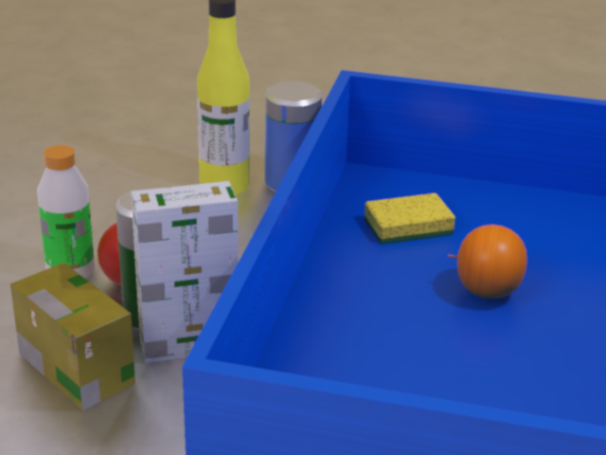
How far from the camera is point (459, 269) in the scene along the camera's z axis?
3.678 ft

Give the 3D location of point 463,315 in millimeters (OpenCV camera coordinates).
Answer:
(161, 88, 1113)

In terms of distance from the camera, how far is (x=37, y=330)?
99.4 cm

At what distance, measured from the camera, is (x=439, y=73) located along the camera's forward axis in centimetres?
165.1

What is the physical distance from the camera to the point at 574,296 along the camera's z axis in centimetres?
114.7

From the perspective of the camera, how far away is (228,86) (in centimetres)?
124.7

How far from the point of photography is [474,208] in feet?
4.267

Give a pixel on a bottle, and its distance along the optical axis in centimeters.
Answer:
(223, 103), 125.6 centimeters

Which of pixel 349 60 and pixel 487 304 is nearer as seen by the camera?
pixel 487 304

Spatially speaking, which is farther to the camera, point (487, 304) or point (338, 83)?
point (338, 83)

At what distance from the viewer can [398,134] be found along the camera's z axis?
135.5 centimetres

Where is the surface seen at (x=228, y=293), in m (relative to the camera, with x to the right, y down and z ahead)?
(-0.062, 0.055, 0.929)

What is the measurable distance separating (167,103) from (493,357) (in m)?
0.674

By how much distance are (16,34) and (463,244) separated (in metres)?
0.928

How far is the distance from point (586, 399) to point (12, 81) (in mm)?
962

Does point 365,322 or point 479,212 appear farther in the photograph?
point 479,212

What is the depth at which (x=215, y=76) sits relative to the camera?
49.01 inches

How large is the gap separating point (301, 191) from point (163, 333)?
215mm
